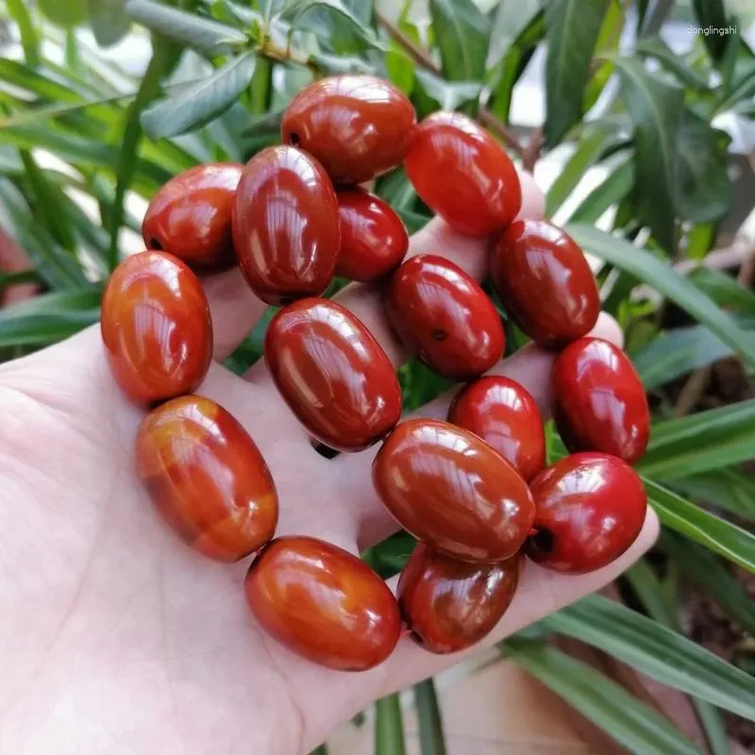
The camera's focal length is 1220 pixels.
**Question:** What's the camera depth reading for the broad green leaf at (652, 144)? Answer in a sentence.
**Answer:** It's about 43.9 cm away.

